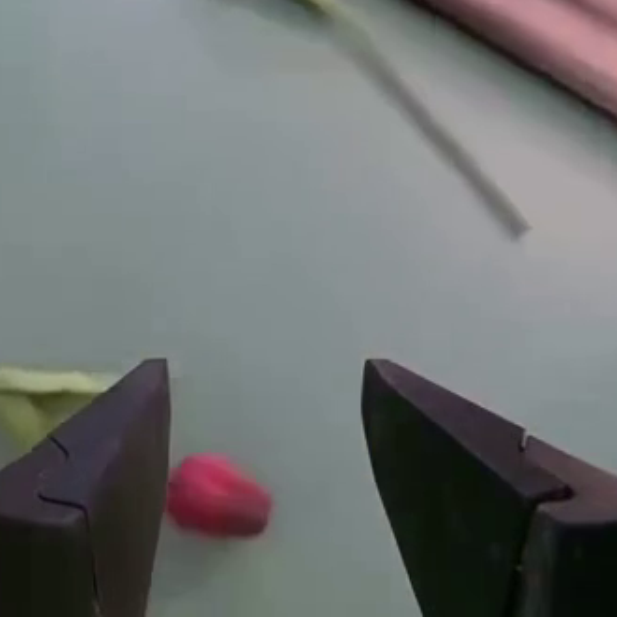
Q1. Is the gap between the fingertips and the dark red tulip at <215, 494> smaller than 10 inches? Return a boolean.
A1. true

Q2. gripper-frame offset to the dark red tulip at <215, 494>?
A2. 0.5 inches left, 4.6 inches down and 4.4 inches forward

